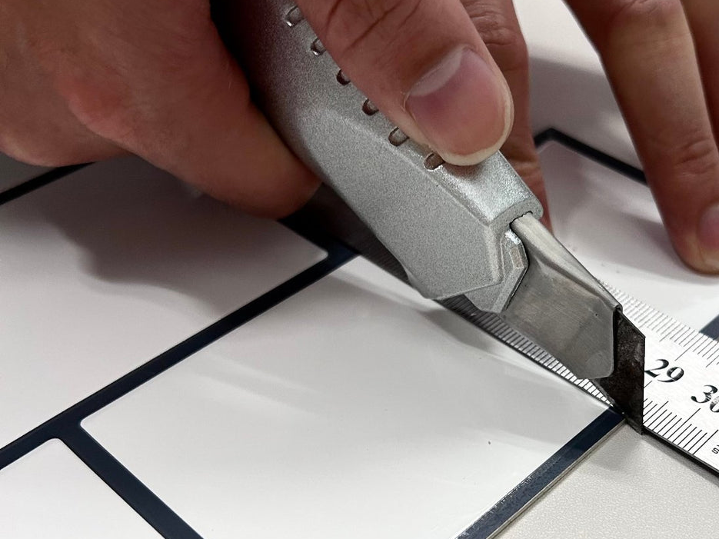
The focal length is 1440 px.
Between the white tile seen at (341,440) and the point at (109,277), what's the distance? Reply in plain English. In the real scene, the white tile seen at (341,440) and the point at (109,277) are separated by 67 mm, point to point.
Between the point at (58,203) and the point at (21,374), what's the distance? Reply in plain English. In the real scene, the point at (58,203) and the point at (21,374) are separated by 55 mm, point to point.
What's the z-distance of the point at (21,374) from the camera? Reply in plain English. The z-distance from the camera to the point at (21,374) is 265 mm.
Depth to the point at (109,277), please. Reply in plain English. Measured from the camera, the point at (109,277) is 286 mm away.
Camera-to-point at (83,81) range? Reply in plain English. From where the picture was taken, the point at (83,81) is about 269 mm away.
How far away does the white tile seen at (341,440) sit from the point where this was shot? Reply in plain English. The estimated depth of the white tile seen at (341,440) from the camera is 253 mm.
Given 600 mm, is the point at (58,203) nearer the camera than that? yes
